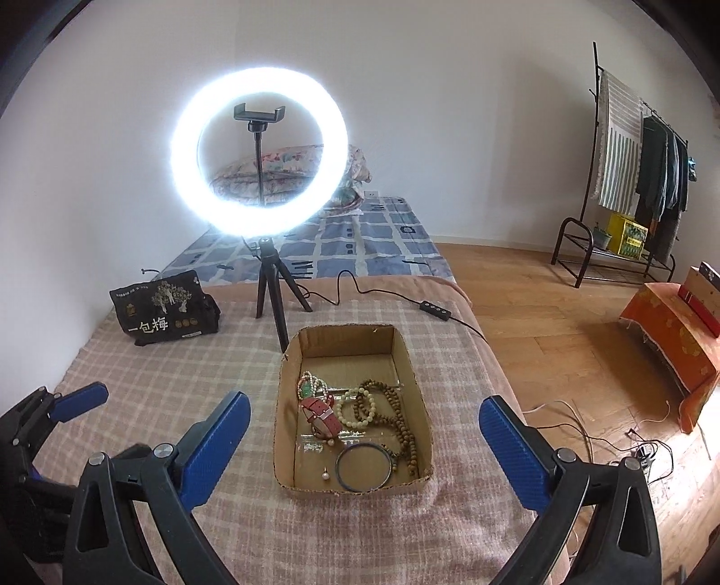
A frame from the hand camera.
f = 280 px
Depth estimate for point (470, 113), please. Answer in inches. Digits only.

50.1

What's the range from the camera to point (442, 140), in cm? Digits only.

140.1

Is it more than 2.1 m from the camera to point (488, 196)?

No.

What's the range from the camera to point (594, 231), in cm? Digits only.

126.7

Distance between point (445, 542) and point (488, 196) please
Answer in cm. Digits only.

187.3

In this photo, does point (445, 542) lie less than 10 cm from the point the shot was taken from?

No.

